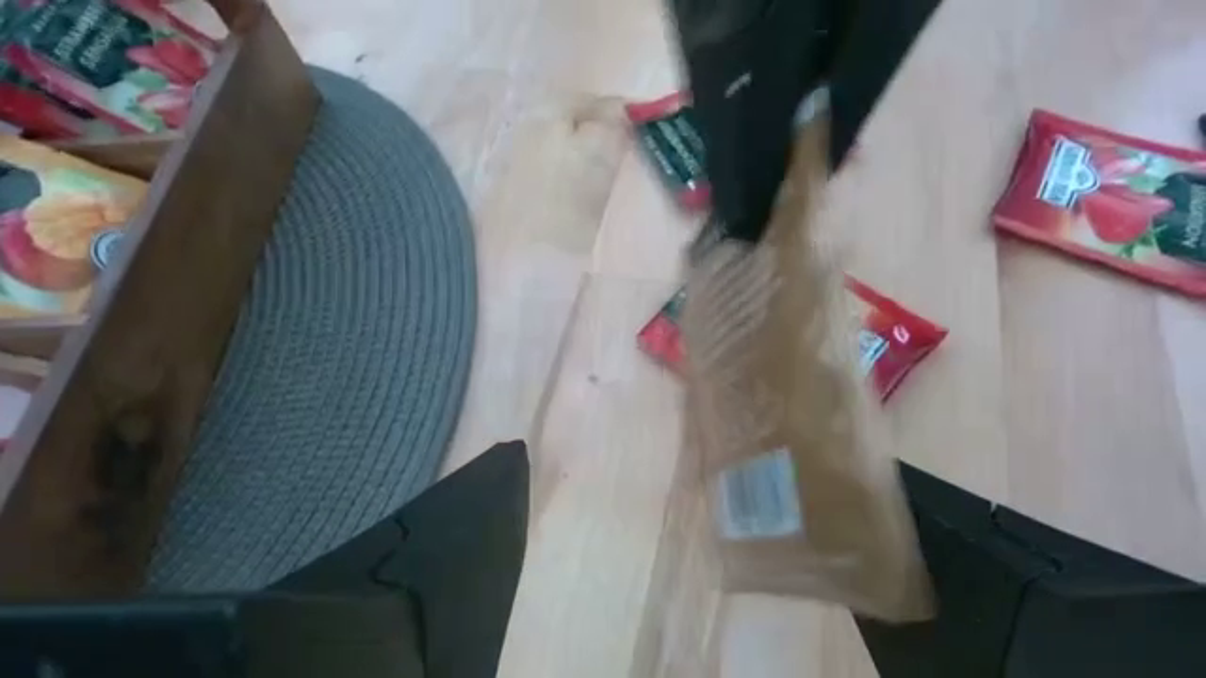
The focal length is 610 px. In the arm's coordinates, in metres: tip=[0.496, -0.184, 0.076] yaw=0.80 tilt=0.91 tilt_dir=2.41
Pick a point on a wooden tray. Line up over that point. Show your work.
Wooden tray: at (95, 454)
Going straight down, the gripper lands at: (657, 551)
Error right in the picture ≈ -0.156 m
Error up in the picture ≈ 0.021 m
Picture right, in the arm's axes = (cos(yaw), sin(yaw)) = (cos(0.80), sin(0.80)) = (0.697, 0.717)
Picture up, in the arm's axes = (-sin(yaw), cos(yaw)) = (-0.717, 0.697)
Move = error right · picture right + error up · picture up = -0.156 · (0.697, 0.717) + 0.021 · (-0.717, 0.697) = (-0.124, -0.097) m
Goal = tip + move = (0.496, -0.184) + (-0.124, -0.097) = (0.372, -0.281) m
Distance to move = √((-0.124)² + (-0.097)²) = 0.157 m
Lined up already (within 0.02 m)? 0.157 ≥ 0.02, so no
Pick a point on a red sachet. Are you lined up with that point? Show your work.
Red sachet: at (1103, 198)
Going straight down, the gripper lands at: (657, 551)
Error right in the picture ≈ 0.159 m
Error up in the picture ≈ 0.114 m
Picture right, in the arm's axes = (cos(yaw), sin(yaw)) = (cos(0.80), sin(0.80)) = (0.697, 0.717)
Picture up, in the arm's axes = (-sin(yaw), cos(yaw)) = (-0.717, 0.697)
Move = error right · picture right + error up · picture up = 0.159 · (0.697, 0.717) + 0.114 · (-0.717, 0.697) = (0.029, 0.193) m
Goal = tip + move = (0.496, -0.184) + (0.029, 0.193) = (0.525, 0.009) m
Distance to move = √(0.029² + 0.193²) = 0.195 m
Lined up (within 0.02 m)? 0.195 ≥ 0.02, so no
